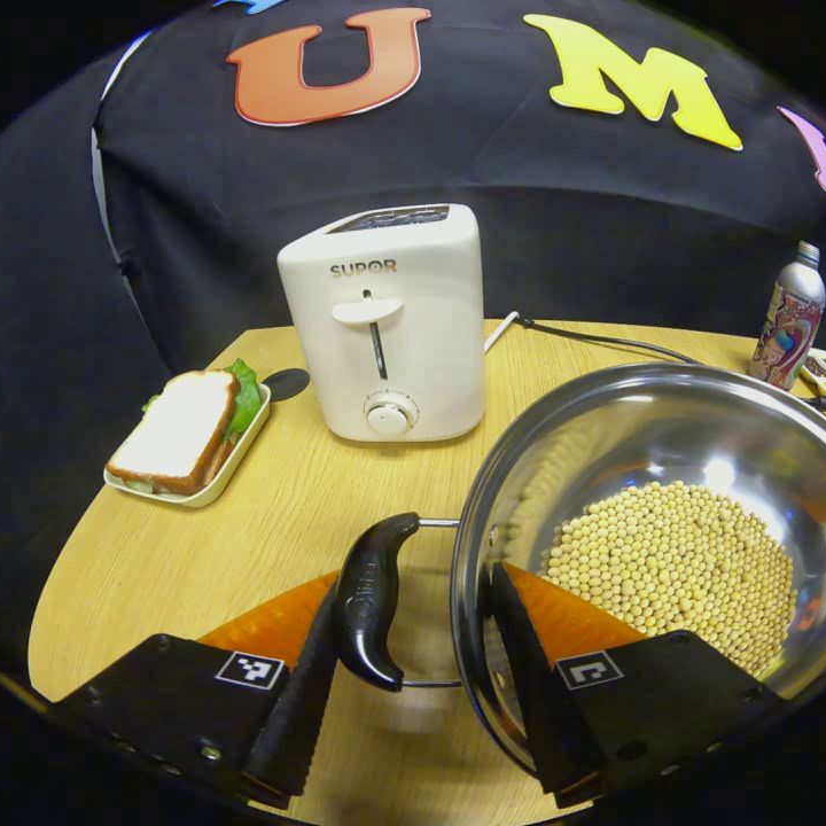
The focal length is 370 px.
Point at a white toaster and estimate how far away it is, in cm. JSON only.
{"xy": [388, 327], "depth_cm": 18.5}
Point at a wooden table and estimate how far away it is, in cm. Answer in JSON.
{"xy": [216, 551], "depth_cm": 18.8}
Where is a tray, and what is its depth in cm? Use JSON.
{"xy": [223, 481], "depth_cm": 22.2}
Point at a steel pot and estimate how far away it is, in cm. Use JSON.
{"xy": [675, 425], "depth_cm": 18.5}
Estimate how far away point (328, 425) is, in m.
0.251
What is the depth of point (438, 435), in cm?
24.1
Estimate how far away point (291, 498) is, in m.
0.221
